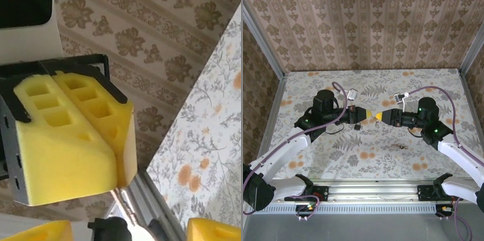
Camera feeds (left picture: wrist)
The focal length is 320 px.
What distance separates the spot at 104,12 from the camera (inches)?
Approximately 27.2 in.
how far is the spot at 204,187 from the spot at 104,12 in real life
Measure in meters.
It's about 0.425 m.
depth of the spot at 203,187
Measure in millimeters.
It's roughly 528 mm from the lens.
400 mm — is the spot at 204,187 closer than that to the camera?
no
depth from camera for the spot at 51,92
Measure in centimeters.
I'd say 13.8 cm.
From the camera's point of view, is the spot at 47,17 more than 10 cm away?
yes
